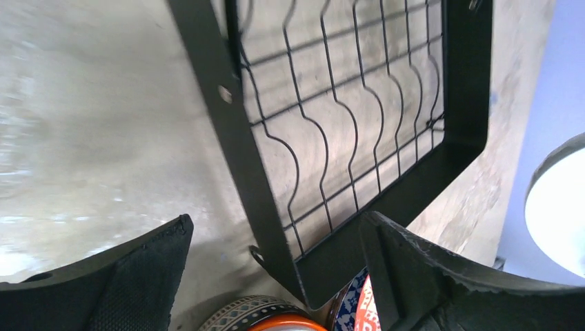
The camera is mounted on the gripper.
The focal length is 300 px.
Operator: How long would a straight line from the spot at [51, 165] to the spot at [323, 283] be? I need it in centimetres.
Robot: 19.3 centimeters or so.
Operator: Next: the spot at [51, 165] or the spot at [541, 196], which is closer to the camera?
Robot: The spot at [51, 165] is closer.
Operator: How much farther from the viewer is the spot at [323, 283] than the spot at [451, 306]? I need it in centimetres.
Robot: About 16.0 centimeters.
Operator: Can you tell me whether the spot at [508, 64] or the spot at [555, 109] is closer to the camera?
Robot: Going with the spot at [508, 64].
